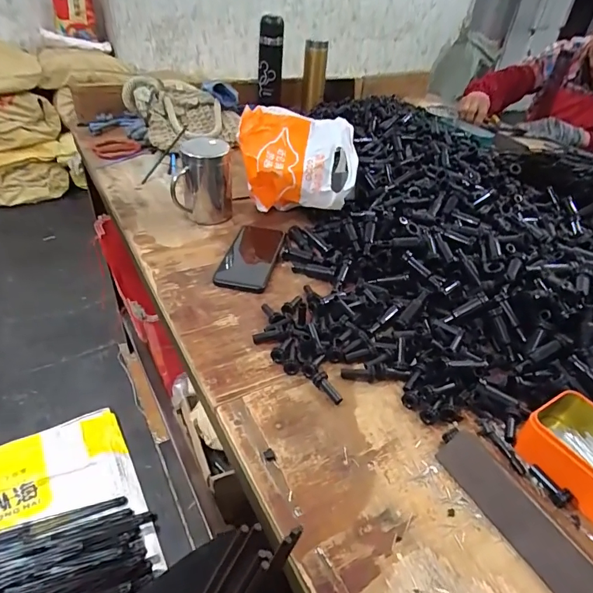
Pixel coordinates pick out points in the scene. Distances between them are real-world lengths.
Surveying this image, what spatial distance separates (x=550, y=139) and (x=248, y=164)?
0.943 meters

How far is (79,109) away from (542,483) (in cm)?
113.3

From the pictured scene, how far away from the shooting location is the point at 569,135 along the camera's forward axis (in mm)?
1163

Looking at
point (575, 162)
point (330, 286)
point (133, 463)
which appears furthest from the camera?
point (133, 463)

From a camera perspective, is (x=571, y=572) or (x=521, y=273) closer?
(x=571, y=572)

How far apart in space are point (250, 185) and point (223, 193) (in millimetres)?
56

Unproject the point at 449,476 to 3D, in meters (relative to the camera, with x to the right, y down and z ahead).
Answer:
(0.144, 0.169, 0.399)

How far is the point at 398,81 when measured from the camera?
4.405 ft

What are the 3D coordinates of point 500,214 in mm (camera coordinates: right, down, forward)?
(323, -130, 675)

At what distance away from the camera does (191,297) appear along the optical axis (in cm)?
56.1

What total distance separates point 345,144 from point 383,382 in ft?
1.313

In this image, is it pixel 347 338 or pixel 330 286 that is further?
pixel 330 286

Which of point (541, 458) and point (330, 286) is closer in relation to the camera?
point (541, 458)

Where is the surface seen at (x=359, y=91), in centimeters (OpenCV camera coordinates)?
(19.7, -63.8, 132.4)

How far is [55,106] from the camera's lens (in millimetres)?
1876

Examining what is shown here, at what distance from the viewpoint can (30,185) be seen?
1.988 m

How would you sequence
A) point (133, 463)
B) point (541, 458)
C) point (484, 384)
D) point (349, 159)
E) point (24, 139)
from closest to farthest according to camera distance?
point (541, 458) < point (484, 384) < point (349, 159) < point (133, 463) < point (24, 139)

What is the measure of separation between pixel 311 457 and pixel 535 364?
27.3 centimetres

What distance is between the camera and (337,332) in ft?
1.701

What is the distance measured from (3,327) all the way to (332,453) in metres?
1.524

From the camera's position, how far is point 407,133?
93.0 centimetres

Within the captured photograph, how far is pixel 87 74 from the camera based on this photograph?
185.0cm

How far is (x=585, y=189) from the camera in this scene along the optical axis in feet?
2.572
